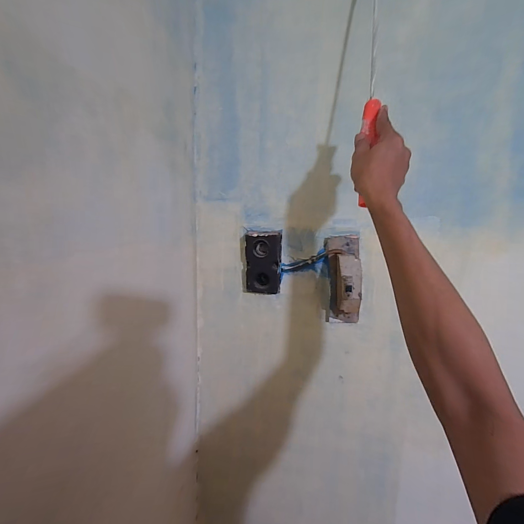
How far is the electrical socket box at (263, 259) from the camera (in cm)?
60.6
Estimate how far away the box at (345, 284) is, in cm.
55.0
